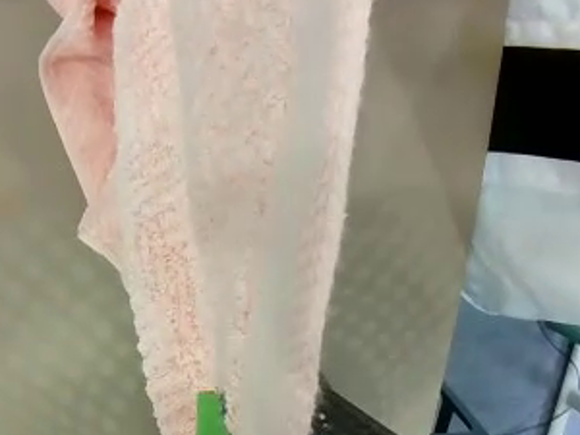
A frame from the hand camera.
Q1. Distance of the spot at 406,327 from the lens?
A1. 63.4 centimetres.

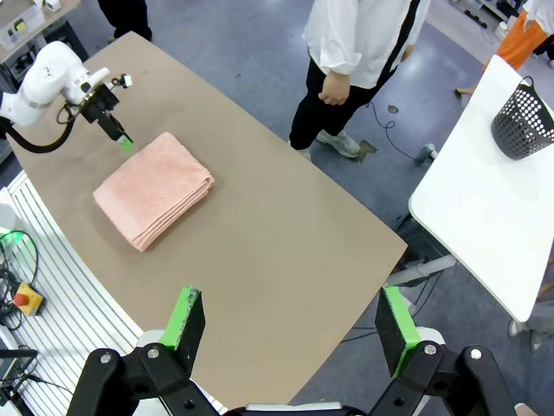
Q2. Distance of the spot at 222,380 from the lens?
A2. 62.5 centimetres.

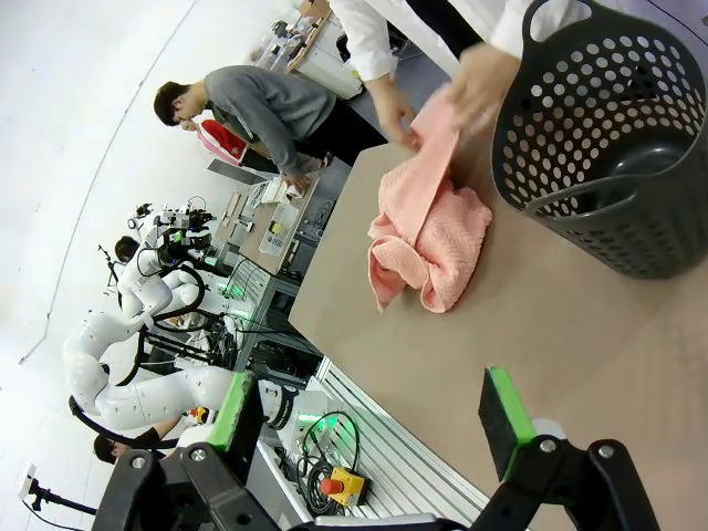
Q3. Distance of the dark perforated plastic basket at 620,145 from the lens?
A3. 42.9 centimetres.

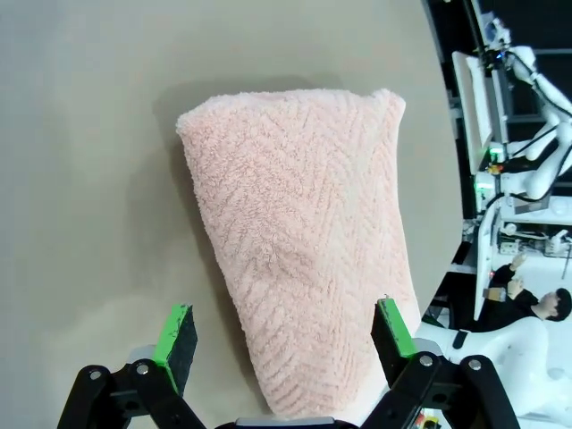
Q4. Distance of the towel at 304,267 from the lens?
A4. 17.9 centimetres.

